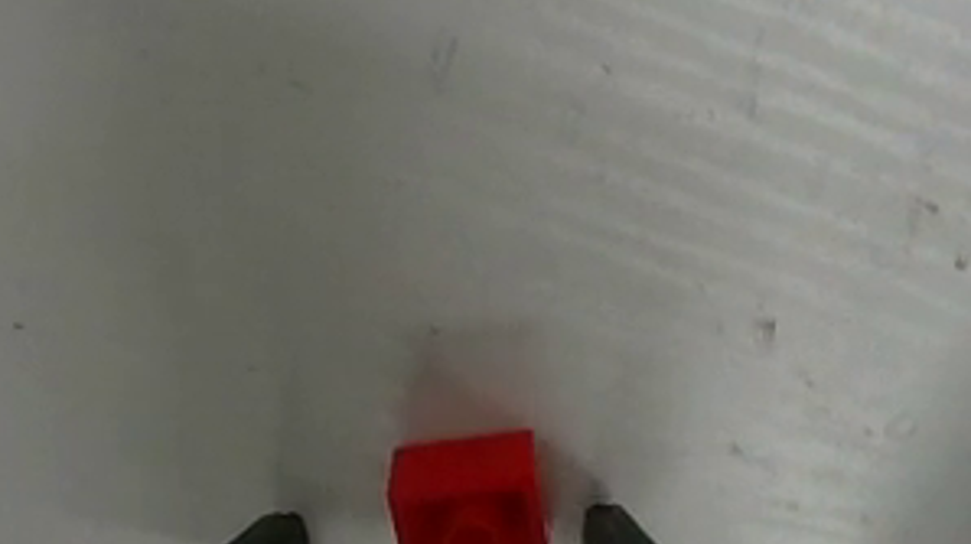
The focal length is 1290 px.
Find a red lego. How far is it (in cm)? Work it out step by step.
Location: (464, 500)
Edge pixels: (395, 530), (544, 512)
Apparent size = sqrt((544 - 395)^2 + (530 - 512)^2) = 150 px
Actual size ≈ 1.6 cm
Distance = focal length * actual size / apparent size = 1290 * 1.6 / 150 = 13.8 cm
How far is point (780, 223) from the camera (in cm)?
13.3
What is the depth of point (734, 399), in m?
0.142
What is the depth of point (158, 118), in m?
0.128
